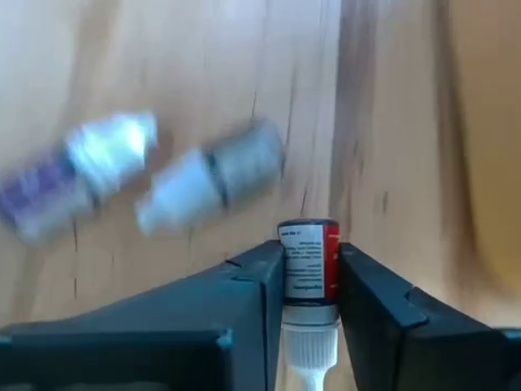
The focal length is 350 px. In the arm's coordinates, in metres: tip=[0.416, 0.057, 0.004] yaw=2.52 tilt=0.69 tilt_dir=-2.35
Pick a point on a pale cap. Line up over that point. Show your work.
Pale cap: pixel (307, 348)
Where the gripper would land: (313, 255)
Offset right in the picture ~ -0.004 m
Offset up in the picture ~ -0.027 m
Picture right, in the arm's axes = (cos(yaw), sin(yaw)) = (cos(2.52), sin(2.52)) = (-0.813, 0.582)
Picture up, in the arm's axes = (-sin(yaw), cos(yaw)) = (-0.582, -0.813)
Move = offset right * picture right + offset up * picture up = -0.004 * (-0.813, 0.582) + (-0.027) * (-0.582, -0.813) = (0.019, 0.020) m
Goal = tip + move = (0.416, 0.057) + (0.019, 0.020) = (0.435, 0.077) m
Length of the move = sqrt(0.019**2 + 0.020**2) = 0.028 m
Lined up before moving (within 0.02 m)? 0.028 >= 0.02, so no
